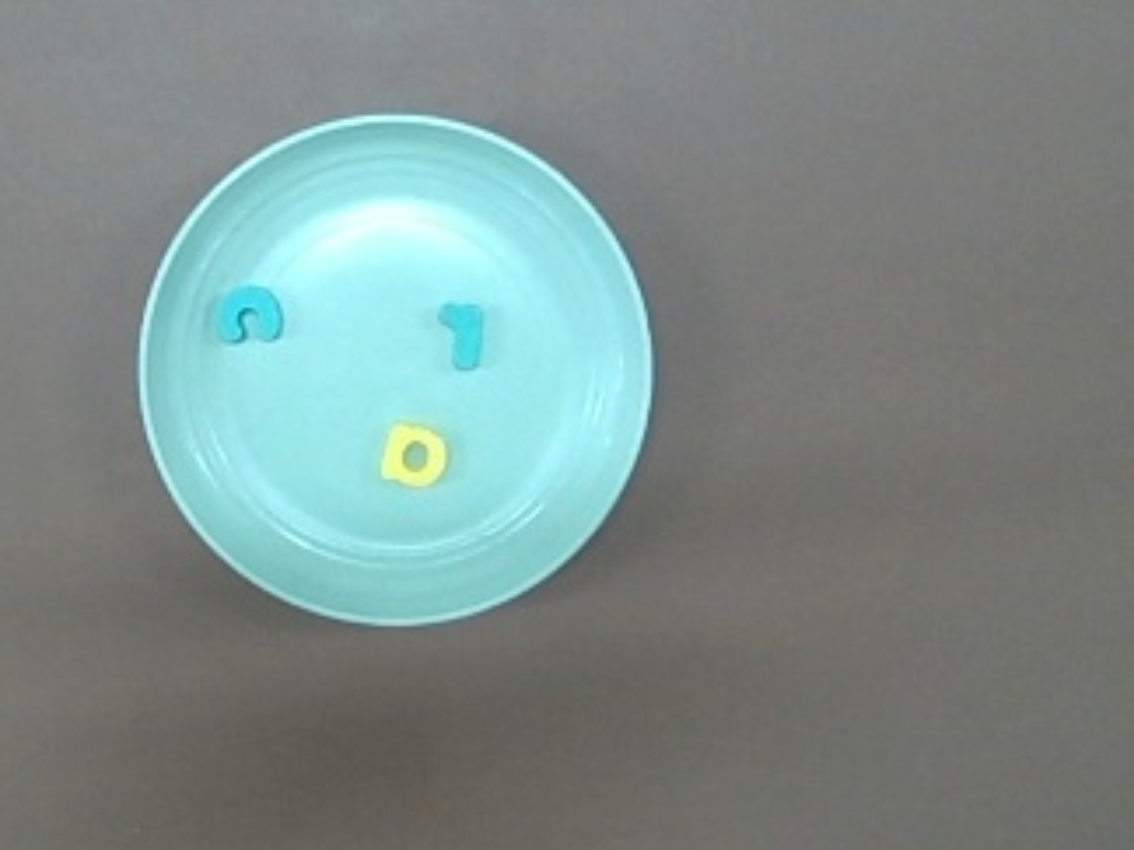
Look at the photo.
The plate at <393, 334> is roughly 194 millimeters across.
